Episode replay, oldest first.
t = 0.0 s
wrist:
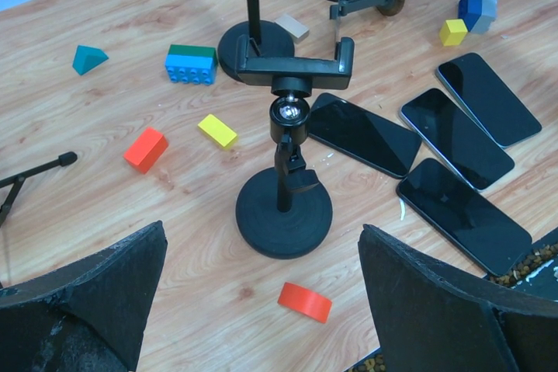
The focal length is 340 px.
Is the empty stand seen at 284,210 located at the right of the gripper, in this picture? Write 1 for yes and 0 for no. 1
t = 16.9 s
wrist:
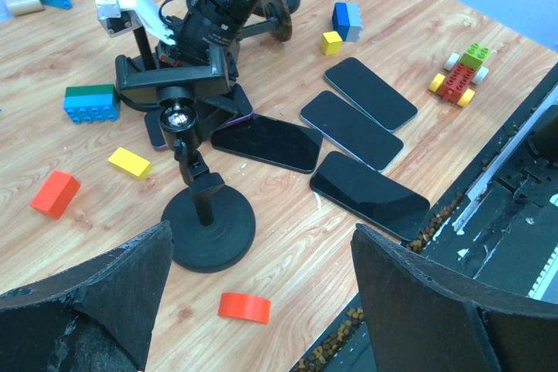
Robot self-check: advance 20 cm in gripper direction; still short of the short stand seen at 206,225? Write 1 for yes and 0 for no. 0
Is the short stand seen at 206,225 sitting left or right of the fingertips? From what I can see, left.
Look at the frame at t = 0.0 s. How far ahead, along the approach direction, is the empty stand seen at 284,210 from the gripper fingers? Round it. The empty stand seen at 284,210: 14 cm.
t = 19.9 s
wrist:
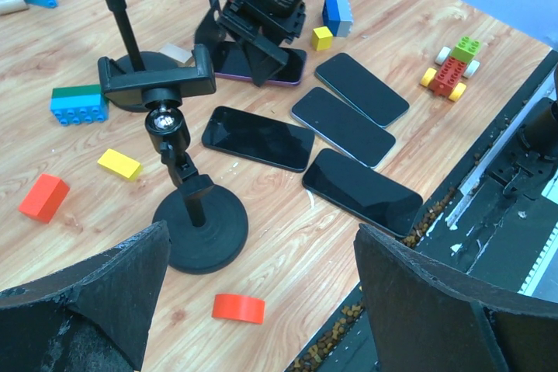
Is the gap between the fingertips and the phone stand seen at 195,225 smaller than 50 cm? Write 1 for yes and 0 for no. 1
